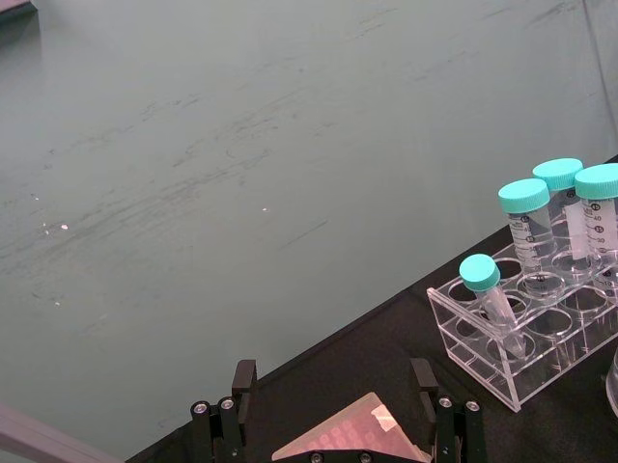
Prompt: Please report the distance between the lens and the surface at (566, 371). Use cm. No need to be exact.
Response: 36

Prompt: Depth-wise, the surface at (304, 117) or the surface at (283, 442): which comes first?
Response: surface at (283, 442)

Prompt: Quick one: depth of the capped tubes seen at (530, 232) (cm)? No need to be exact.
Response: 29

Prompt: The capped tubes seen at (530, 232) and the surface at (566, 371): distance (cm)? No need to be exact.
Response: 17

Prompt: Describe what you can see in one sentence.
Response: A clear plastic rack holding tubes with teal caps stands on a black surface beside a scuffed grey area, with a flat pinkish item visible between my dark gripper fingers at the bottom.

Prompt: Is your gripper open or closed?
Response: It's open.

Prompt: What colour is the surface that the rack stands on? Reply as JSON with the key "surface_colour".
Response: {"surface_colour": "black"}

